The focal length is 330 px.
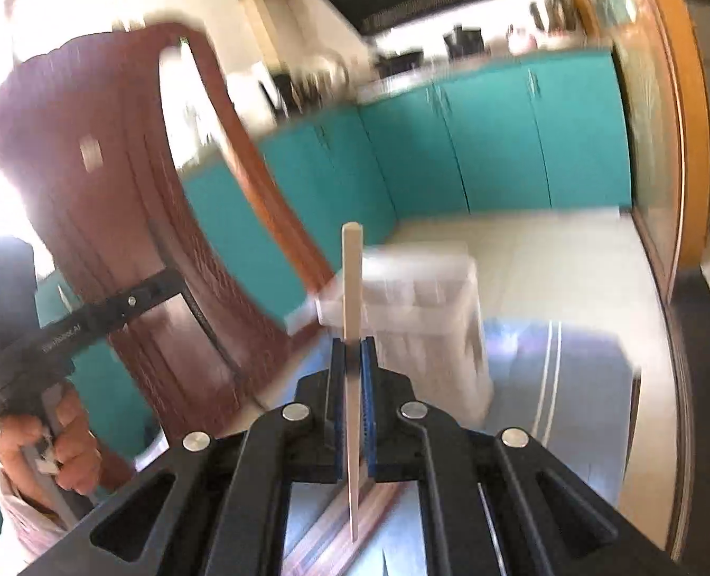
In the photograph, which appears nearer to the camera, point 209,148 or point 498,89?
point 209,148

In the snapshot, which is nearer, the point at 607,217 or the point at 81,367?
the point at 81,367

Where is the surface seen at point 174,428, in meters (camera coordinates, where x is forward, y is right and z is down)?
(0.291, -0.194, 0.156)

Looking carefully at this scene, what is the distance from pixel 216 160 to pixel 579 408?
106.2 centimetres

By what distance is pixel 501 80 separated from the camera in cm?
104.1

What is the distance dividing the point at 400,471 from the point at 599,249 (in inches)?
54.39

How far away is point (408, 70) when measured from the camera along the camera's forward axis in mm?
1383

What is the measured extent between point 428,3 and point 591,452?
1.978 metres

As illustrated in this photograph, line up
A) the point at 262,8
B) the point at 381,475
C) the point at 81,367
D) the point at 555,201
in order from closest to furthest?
the point at 381,475 < the point at 81,367 < the point at 555,201 < the point at 262,8

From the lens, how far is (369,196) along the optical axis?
59.66 inches

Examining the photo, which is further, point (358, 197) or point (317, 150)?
point (358, 197)

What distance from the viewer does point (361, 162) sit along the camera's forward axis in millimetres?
1462

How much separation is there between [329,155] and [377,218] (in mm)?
423

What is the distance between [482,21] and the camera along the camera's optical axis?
1.211 m

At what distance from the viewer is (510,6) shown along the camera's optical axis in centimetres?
108.1

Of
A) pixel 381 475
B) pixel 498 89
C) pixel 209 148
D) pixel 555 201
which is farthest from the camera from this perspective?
pixel 555 201

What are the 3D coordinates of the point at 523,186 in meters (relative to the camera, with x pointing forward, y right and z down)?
(1.290, 0.769, -0.449)

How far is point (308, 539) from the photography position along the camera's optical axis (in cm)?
25.1

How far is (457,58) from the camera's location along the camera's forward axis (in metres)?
1.250

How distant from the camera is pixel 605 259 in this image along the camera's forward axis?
0.980 m

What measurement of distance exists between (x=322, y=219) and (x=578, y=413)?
1139 millimetres

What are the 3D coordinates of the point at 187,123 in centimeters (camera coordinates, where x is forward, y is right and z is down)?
(88.6, -56.7, -54.3)

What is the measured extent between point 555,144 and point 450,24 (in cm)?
93.5
